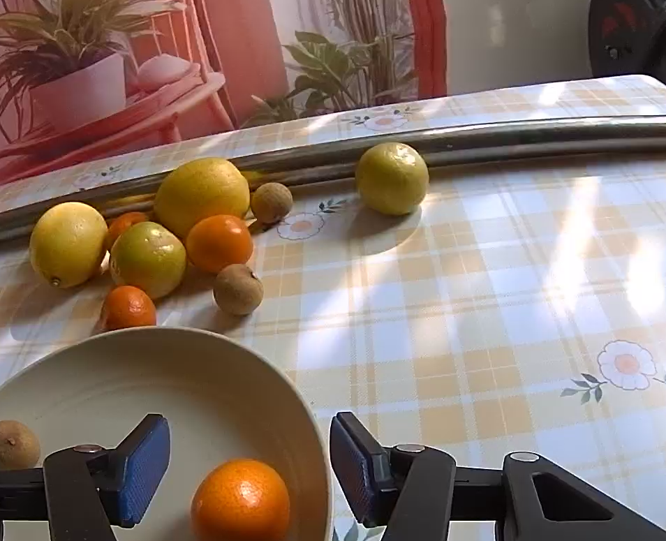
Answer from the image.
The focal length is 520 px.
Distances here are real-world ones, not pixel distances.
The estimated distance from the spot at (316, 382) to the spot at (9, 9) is 63.9 cm.
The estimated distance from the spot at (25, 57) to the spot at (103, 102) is 13.6 cm.
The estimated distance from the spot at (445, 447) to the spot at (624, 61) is 120.4 cm.
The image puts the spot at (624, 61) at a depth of 103.3 cm.
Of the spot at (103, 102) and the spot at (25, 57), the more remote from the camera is the spot at (103, 102).
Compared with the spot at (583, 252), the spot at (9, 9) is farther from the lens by 24.5 cm.
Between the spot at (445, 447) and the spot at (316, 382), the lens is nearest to the spot at (445, 447).
